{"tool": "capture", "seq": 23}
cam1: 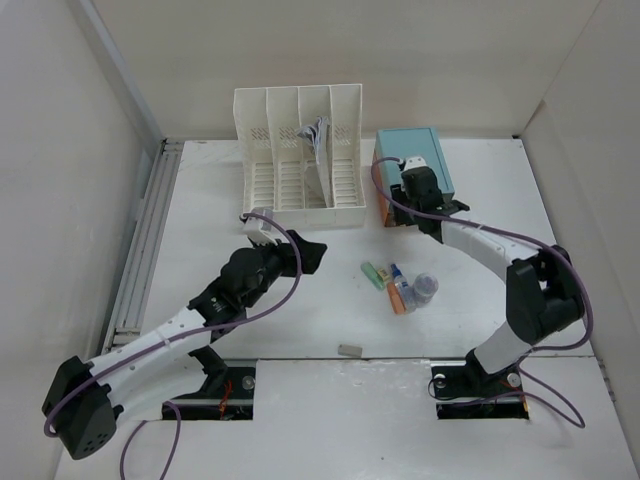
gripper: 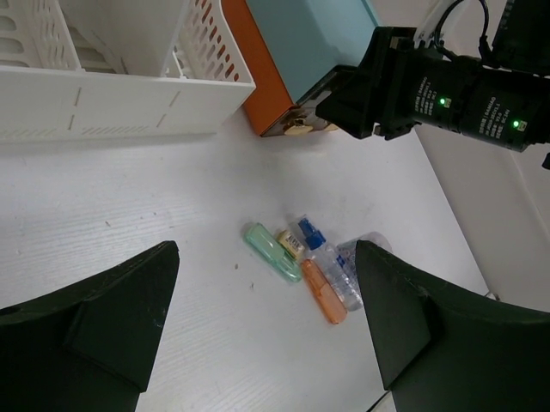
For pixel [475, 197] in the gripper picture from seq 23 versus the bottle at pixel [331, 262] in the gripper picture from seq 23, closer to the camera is the bottle at pixel [331, 262] in the gripper picture from seq 23.
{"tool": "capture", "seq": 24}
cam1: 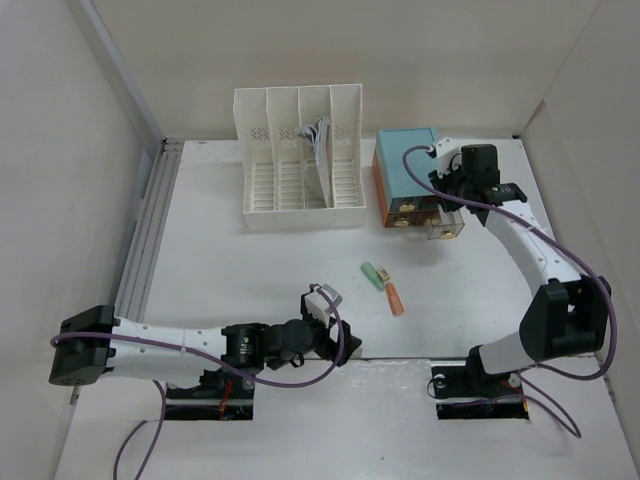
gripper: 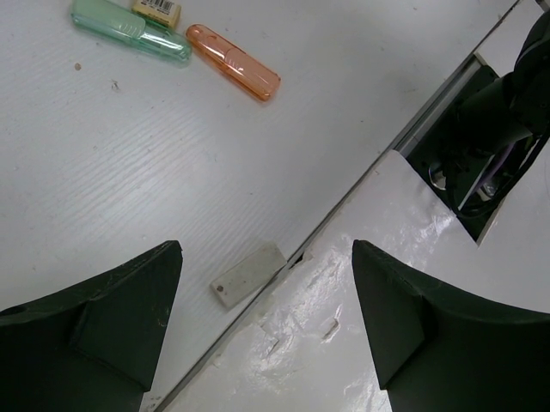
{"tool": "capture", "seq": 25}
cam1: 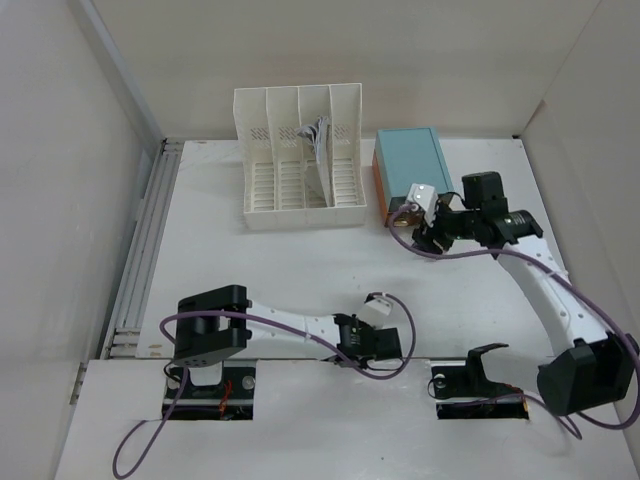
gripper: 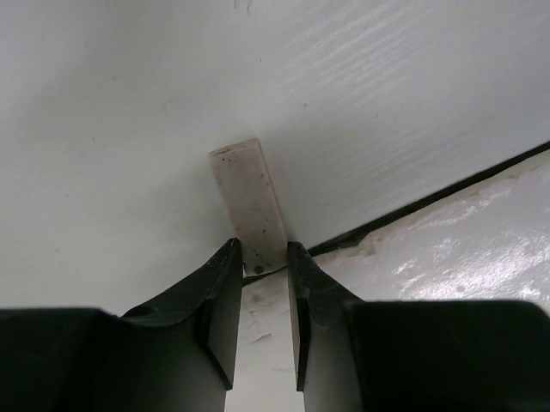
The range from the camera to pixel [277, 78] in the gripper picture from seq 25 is 0.121 m.
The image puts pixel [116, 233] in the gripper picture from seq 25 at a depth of 0.151 m.
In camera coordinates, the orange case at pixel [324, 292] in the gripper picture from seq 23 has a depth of 0.401 m.
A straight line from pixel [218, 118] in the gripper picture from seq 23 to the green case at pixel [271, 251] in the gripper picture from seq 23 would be 0.159 m long.
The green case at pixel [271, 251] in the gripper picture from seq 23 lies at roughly 0.375 m from the camera.
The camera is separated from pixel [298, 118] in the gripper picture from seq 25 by 0.127 m.
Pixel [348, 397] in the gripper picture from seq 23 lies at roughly 0.381 m from the camera.
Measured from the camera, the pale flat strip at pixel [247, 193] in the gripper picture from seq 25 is 0.134 m away.
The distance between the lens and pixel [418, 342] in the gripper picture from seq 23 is 0.082 m.
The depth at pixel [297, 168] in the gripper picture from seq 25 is 0.135 m.
